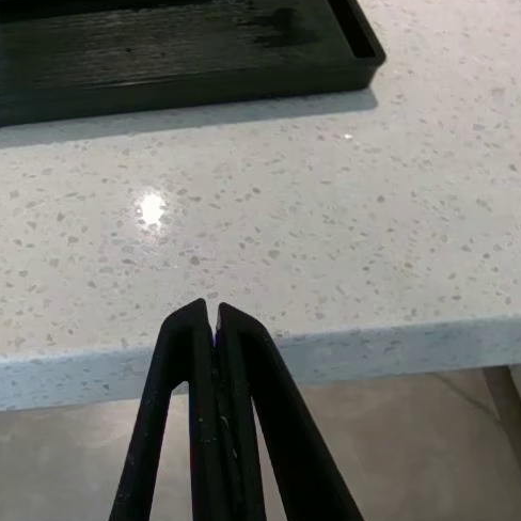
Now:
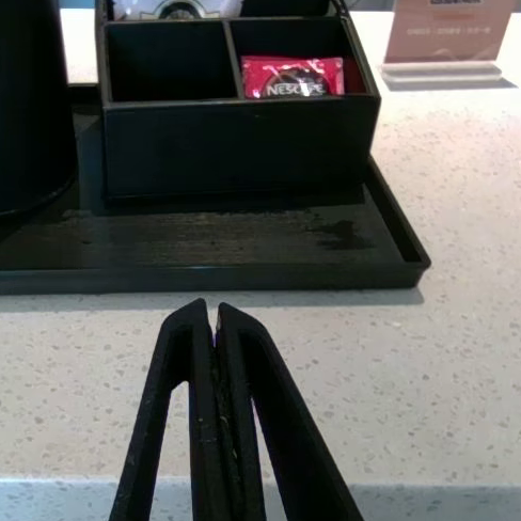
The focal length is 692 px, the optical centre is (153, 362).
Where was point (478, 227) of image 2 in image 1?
[438, 5]
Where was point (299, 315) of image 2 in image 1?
[235, 134]
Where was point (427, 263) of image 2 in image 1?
[381, 57]
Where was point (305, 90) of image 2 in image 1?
out of view
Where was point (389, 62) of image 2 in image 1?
out of view
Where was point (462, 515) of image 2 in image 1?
[421, 352]
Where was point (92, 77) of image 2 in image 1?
out of view
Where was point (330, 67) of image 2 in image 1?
out of view
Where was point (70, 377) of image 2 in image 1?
out of view
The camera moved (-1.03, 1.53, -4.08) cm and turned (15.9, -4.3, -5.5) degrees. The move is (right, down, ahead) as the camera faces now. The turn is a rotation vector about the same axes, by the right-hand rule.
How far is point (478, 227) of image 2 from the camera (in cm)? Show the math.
Same point in image 1: (438, 5)
Lens distortion: small
Corrected for the turn = (438, 5) rotated by (-15.9, 4.3, 5.5) degrees = (494, 243)
Disparity in x = 494 − 478 = 16 px
Pixels from centre = 494 − 153 = 341 px
Depth = (focal length × move right − pixels from centre × move ahead) / disparity = (692 × (-1.03) − 341 × (-4.08)) / 16 = (-712.76 − (-1391.28)) / 16 = 678.52 / 16 = 42.4 cm
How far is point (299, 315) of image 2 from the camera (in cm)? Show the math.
Same point in image 1: (235, 134)
Lens distortion: small
Corrected for the turn = (235, 134) rotated by (-15.9, 4.3, 5.5) degrees = (295, 343)
Disparity in y = 343 − 315 = 28 px
Pixels from centre = 343 − 362 = -19 px
Depth = (focal length × move down − pixels from centre × move ahead) / disparity = (692 × 1.53 − (-19) × (-4.08)) / 28 = (1058.76 − 77.52) / 28 = 981.24 / 28 = 35.0 cm
